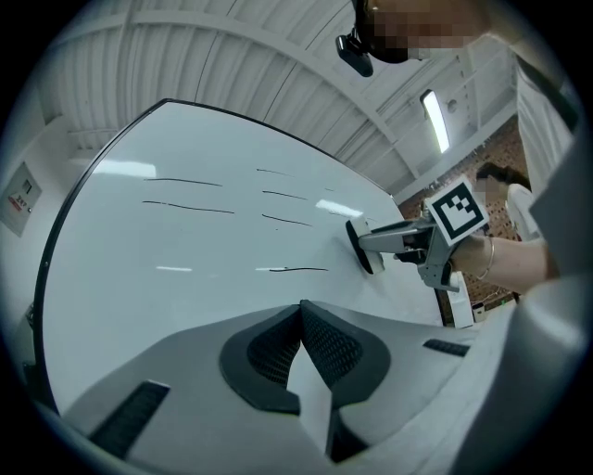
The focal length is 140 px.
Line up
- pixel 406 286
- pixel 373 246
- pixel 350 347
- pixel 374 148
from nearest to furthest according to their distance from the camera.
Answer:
pixel 350 347 → pixel 373 246 → pixel 406 286 → pixel 374 148

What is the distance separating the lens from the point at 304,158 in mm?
383

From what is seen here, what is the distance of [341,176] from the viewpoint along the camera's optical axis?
46.3 centimetres

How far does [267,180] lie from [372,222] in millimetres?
351

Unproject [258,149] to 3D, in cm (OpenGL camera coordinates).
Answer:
(-9.1, 20.2, -28.9)

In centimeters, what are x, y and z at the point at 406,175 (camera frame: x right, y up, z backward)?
(223.2, 123.9, -230.2)

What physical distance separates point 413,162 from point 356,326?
10.630 feet

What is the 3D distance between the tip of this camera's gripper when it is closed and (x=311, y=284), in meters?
0.095

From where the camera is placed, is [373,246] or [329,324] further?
[373,246]

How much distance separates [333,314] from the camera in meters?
0.083

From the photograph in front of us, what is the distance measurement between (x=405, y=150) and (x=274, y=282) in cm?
290.6

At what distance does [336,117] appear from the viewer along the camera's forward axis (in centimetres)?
146.9

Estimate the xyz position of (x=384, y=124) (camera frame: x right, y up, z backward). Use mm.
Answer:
(1224, 1572, -1467)

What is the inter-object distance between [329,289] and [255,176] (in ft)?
0.785

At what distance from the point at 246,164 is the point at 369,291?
1.174 feet

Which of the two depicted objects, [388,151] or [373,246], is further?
[388,151]

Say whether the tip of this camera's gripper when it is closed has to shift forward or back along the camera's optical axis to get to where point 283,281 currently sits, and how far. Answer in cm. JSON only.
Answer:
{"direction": "forward", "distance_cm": 7.3}

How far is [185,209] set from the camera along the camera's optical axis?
15.4 centimetres

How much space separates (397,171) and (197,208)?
316.4cm

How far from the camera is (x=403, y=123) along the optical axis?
4.621ft

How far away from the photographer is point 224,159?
0.741ft

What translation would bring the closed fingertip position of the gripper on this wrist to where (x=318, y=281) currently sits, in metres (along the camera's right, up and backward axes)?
(0.025, -0.017, -0.101)

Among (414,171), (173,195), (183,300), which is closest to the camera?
(183,300)

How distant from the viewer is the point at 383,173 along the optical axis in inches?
89.62

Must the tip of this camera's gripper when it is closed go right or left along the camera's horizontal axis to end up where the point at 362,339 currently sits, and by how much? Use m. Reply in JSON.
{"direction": "right", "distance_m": 0.023}

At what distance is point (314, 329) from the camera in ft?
0.277

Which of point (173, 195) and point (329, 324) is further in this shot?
point (173, 195)
